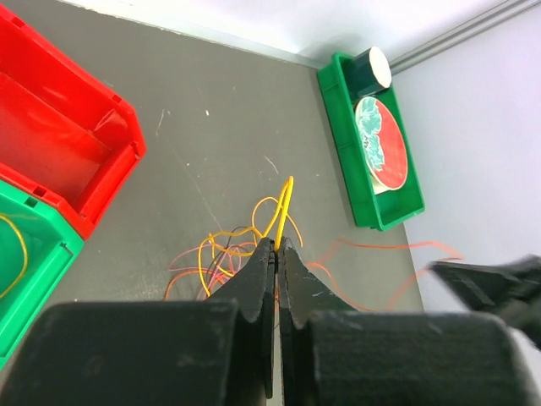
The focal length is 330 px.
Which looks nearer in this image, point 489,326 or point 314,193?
point 489,326

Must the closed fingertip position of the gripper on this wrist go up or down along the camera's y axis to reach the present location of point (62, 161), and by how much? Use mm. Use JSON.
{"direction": "up", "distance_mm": 63}

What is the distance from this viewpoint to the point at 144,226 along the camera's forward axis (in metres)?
0.384

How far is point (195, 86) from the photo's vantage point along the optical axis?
47.4 cm

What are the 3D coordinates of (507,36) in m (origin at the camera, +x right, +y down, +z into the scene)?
(0.499, -0.357, 0.700)

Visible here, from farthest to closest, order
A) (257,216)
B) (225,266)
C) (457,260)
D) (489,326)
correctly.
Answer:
(457,260), (257,216), (225,266), (489,326)

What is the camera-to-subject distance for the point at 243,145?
0.517m

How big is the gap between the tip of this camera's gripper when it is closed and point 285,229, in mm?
399

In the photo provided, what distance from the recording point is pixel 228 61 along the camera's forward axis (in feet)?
1.740

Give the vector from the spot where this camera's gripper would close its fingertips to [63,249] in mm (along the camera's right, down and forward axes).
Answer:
(-186, 22, 138)

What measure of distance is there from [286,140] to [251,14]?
0.691ft

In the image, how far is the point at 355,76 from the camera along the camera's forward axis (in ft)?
2.181

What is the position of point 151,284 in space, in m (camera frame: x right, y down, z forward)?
(-0.142, 0.093, 0.378)

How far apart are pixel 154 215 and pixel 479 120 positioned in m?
0.744

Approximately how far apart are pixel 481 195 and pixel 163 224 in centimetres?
71.9

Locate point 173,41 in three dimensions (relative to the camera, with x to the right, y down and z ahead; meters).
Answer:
(-0.143, -0.229, 0.464)

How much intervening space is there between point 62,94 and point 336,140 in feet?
1.657

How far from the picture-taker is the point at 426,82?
0.823 meters

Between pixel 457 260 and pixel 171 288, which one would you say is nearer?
pixel 171 288

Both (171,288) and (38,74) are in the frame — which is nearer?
(38,74)

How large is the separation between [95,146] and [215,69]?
0.755ft

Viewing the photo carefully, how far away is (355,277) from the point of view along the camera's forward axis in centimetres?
66.0

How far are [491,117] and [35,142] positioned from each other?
0.849 metres

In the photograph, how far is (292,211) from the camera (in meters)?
0.568

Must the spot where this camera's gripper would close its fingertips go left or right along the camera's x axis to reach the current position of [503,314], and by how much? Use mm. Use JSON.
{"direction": "right", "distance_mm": 258}

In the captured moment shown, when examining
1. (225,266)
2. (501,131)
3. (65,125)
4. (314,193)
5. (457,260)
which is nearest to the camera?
(65,125)

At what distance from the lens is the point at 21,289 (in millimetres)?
263
